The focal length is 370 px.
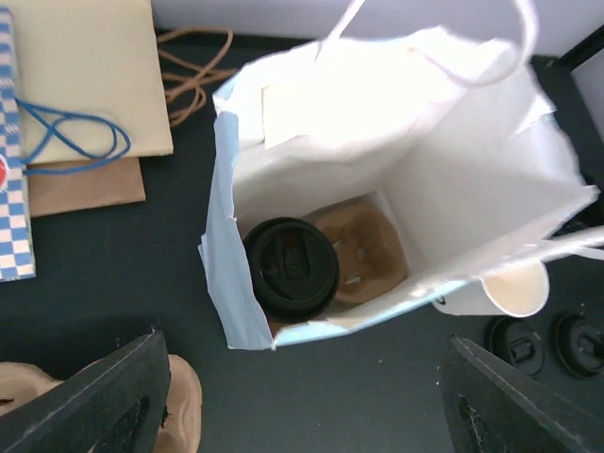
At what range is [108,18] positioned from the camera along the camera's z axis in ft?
1.37

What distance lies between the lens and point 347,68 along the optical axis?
0.22 meters

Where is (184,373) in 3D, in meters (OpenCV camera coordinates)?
(-0.101, 0.122, 0.313)

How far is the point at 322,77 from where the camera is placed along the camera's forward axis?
0.21 m

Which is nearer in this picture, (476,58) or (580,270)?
(476,58)

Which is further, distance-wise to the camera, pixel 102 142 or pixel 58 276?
pixel 102 142

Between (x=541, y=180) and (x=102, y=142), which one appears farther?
(x=102, y=142)

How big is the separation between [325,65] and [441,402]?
404mm

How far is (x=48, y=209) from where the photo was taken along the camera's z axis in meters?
0.36

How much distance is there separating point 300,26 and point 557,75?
0.54 meters

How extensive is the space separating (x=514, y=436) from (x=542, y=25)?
0.83m

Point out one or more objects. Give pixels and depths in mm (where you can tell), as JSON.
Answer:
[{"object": "upright light blue paper bag", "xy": [236, 293]}, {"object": "brown cardboard carrier", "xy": [365, 253], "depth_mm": 446}]

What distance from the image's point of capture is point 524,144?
24.7 centimetres

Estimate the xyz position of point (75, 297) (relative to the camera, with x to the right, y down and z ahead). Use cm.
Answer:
(-22.1, 6.6, 35.5)

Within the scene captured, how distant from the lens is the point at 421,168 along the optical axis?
0.35m

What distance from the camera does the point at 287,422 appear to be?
0.38 m

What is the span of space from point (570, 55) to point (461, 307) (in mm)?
668

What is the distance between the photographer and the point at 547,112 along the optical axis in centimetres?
23.3
